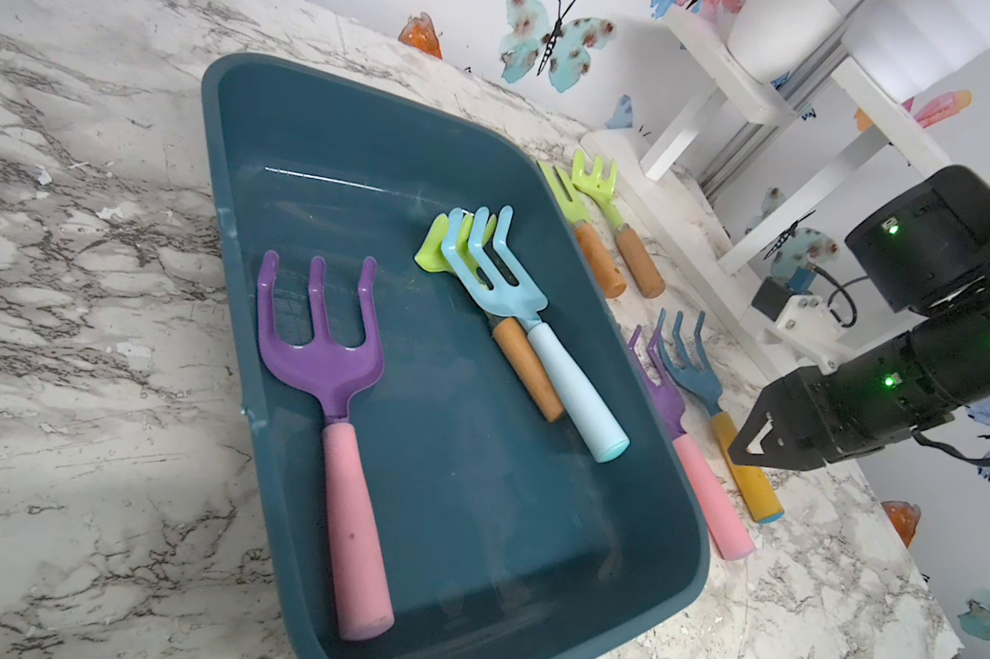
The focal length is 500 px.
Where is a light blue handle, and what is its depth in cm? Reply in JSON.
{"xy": [587, 408], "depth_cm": 33.6}
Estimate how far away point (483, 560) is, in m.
0.292
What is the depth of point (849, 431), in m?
0.339
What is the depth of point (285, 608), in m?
0.168
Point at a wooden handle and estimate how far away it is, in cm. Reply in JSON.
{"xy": [508, 335], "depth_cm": 36.9}
